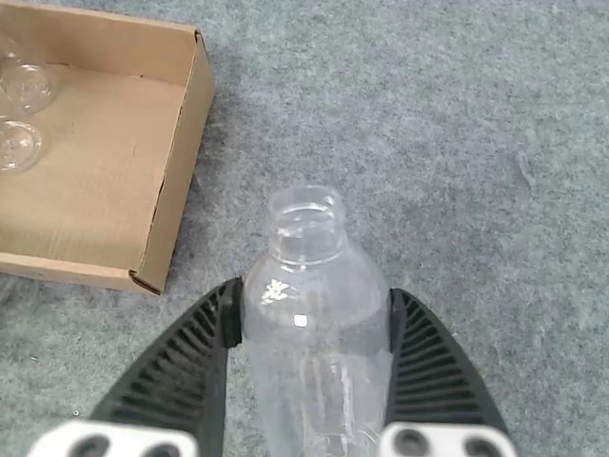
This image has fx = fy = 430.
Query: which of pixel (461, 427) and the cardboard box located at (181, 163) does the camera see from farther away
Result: The more distant is the cardboard box located at (181, 163).
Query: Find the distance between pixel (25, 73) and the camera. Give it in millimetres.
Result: Somewhere near 303 mm.
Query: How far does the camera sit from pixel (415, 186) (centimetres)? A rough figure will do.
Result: Roughly 30 cm.
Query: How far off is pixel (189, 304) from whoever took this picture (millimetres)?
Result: Roughly 261 mm.
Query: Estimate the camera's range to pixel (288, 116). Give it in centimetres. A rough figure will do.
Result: Depth: 31 cm.
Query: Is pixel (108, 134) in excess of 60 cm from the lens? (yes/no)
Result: No
